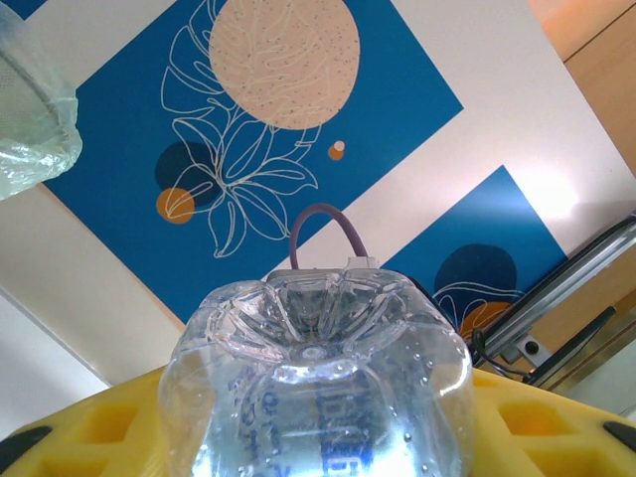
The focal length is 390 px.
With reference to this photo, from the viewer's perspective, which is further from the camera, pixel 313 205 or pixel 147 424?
pixel 313 205

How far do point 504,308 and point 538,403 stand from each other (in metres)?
0.75

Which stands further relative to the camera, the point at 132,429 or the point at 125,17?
the point at 125,17

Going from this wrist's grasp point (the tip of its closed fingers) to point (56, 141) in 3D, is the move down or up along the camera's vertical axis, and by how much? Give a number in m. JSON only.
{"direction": "up", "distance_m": 0.130}

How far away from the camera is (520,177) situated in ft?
2.28

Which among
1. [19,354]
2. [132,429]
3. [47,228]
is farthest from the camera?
[47,228]

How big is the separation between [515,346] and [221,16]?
75.3cm

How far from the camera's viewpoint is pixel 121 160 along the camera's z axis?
0.62m

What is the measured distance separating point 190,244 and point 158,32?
1.100 ft

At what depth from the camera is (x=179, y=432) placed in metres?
0.06

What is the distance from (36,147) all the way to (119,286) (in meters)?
0.39

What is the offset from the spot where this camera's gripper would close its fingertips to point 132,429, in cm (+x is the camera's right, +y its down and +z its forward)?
(-3.3, -0.3, -2.9)

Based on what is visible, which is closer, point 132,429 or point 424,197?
point 132,429

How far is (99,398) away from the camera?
0.238 ft

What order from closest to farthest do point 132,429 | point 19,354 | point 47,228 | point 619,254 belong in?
point 132,429, point 19,354, point 47,228, point 619,254

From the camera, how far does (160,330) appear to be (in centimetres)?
68.4

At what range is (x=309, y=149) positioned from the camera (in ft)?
2.14

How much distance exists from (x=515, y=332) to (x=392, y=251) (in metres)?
0.27

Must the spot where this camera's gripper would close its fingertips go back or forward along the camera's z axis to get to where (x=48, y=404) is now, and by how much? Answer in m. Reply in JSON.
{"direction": "forward", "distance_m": 0.413}

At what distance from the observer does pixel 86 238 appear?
0.64m

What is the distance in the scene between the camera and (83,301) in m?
0.66

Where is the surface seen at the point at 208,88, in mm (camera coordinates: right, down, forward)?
(-175, -236, 617)

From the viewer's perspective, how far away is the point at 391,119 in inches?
25.78

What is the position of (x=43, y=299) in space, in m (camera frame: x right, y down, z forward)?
(-0.464, 0.104, 0.652)

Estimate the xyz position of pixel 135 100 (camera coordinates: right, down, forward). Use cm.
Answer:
(-28.7, -21.5, 60.9)

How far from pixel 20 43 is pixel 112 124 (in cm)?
18.0

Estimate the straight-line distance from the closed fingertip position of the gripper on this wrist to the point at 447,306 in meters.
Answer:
0.69
